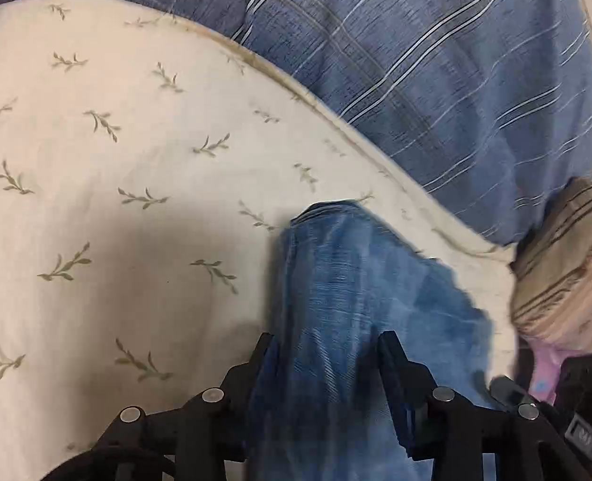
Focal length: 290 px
Report the depth value at the beige striped cushion seen at (571, 268). I'd say 315 mm.
Which one's further back, the large blue striped pillow seen at (419, 46) or the spot at pixel (139, 229)? My answer is the large blue striped pillow seen at (419, 46).
How long would a straight line from the large blue striped pillow seen at (419, 46) to the spot at pixel (239, 469) be? I'd say 334 mm.
